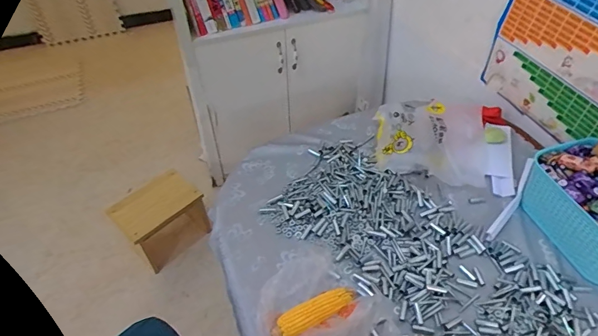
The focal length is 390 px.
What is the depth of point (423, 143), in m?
0.970
